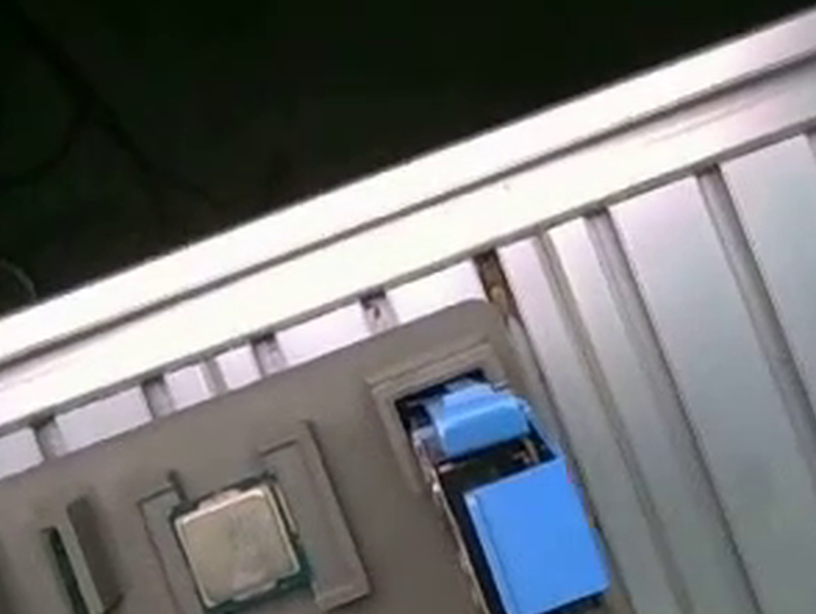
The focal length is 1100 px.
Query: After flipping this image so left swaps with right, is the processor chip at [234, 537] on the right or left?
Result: Right
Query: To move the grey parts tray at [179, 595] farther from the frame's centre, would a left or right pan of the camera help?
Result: Right
